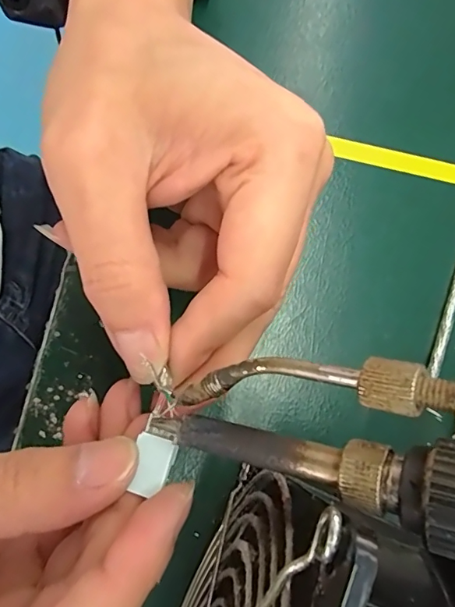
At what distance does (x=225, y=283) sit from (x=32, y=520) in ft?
0.25

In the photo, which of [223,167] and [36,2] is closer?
[223,167]

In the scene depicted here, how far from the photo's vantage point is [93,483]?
116mm

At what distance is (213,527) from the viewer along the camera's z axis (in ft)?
0.58

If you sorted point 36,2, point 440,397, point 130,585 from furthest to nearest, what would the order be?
1. point 36,2
2. point 130,585
3. point 440,397

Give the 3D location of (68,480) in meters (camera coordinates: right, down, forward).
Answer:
(-0.040, 0.045, 0.116)

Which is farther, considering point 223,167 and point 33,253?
point 33,253

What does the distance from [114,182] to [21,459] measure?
0.08 m

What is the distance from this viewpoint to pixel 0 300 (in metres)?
0.40

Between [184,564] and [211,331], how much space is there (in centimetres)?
10.5

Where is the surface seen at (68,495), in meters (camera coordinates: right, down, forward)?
(-0.040, 0.048, 0.114)

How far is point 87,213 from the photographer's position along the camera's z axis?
0.386 ft

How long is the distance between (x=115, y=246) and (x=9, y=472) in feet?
0.21

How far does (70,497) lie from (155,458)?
2.3cm

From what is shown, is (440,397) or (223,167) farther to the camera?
(223,167)

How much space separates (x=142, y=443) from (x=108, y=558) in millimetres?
29

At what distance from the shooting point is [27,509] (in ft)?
0.37

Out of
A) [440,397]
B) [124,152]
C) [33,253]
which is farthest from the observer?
[33,253]

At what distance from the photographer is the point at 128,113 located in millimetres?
121

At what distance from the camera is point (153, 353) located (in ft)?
0.42

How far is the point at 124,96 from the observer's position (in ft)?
0.40

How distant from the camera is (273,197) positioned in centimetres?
11.5

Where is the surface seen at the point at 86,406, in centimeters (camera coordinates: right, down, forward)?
(-4.4, 3.2, 14.1)
